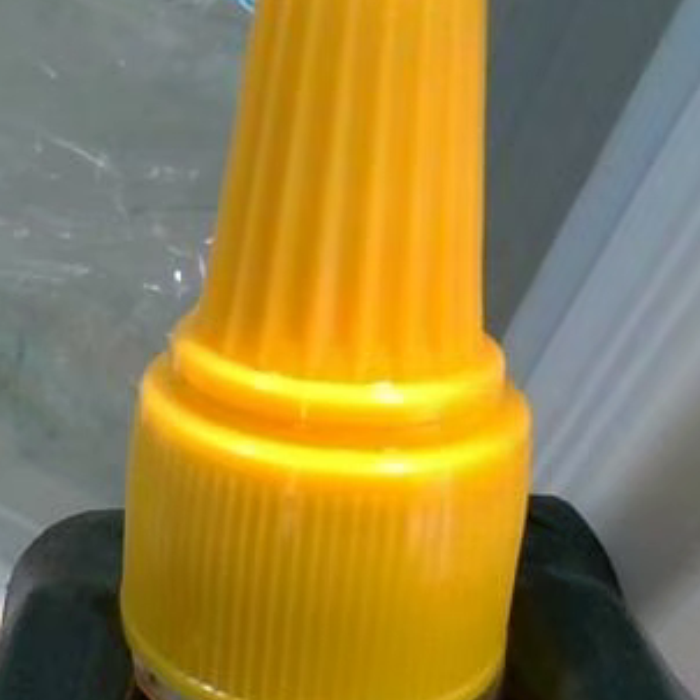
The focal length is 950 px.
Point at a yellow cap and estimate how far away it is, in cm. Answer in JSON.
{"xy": [327, 490], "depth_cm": 5.6}
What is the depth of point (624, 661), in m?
0.064
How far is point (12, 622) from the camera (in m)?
0.069
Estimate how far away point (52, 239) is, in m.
0.369
